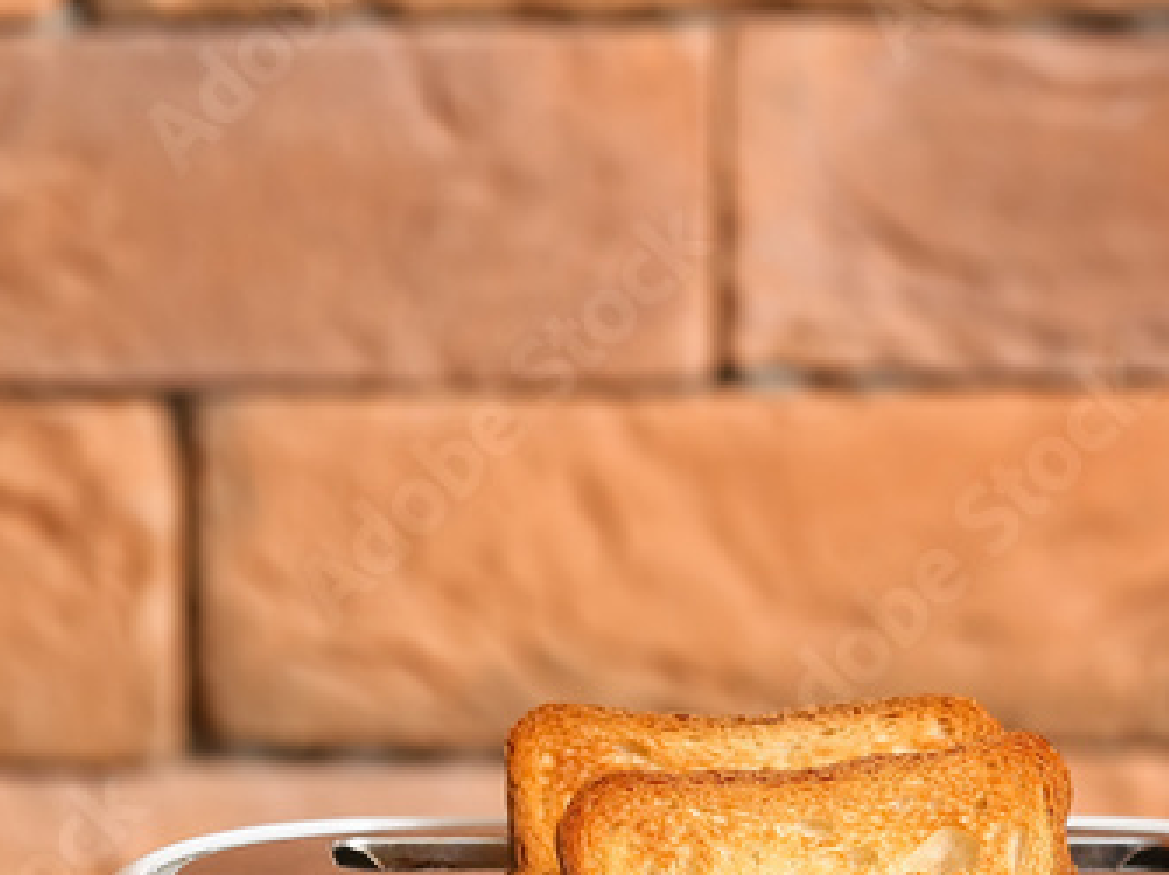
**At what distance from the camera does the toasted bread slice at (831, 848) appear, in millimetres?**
About 927 mm.

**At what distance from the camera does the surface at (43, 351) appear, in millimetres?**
About 1226 mm.

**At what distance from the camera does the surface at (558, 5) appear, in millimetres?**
About 1221 mm.

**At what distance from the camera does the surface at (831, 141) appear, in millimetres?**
About 1220 mm.

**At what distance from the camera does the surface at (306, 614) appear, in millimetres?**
About 1235 mm.

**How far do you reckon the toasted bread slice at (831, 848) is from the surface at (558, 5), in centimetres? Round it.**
Straight line: 36 cm.

